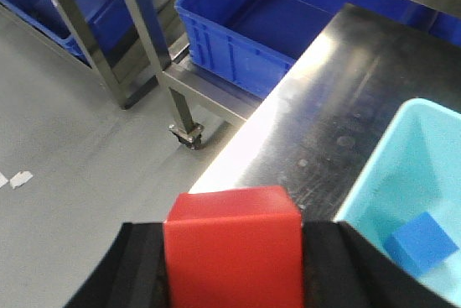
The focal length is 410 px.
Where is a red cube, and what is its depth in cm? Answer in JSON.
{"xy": [234, 242], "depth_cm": 9.9}
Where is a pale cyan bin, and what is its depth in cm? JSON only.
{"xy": [435, 162], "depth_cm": 34.4}
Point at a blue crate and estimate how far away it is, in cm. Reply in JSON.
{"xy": [254, 11], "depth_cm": 97.8}
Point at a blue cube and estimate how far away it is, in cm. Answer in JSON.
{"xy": [420, 244], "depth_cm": 31.3}
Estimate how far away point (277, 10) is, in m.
0.982
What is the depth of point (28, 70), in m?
1.532
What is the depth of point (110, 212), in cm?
118.0
